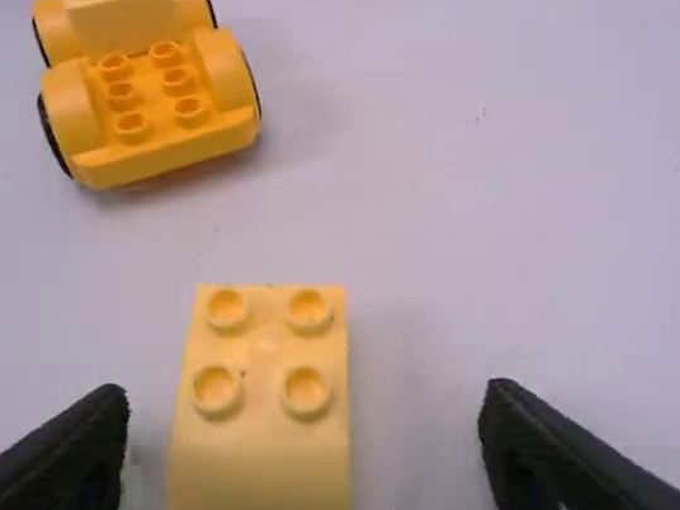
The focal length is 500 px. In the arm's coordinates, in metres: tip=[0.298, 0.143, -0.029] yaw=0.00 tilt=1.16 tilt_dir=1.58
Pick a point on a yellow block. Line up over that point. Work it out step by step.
Yellow block: at (259, 453)
Spot straight below the gripper: (308, 410)
Offset right in the picture ≈ -0.008 m
Offset up in the picture ≈ -0.010 m
Picture right, in the arm's axes = (cos(yaw), sin(yaw)) = (cos(0.00), sin(0.00)) = (1.000, 0.000)
Picture up, in the arm's axes = (-sin(yaw), cos(yaw)) = (0.000, 1.000)
Move = offset right × picture right + offset up × picture up = -0.008 × (1.000, 0.000) + (-0.010) × (0.000, 1.000) = (-0.008, -0.010) m
Goal = tip + move = (0.298, 0.143) + (-0.008, -0.010) = (0.290, 0.133) m
Distance to move = √((-0.008)² + (-0.010)²) = 0.013 m
Lined up to begin with (within 0.02 m)? 0.013 < 0.02, so yes
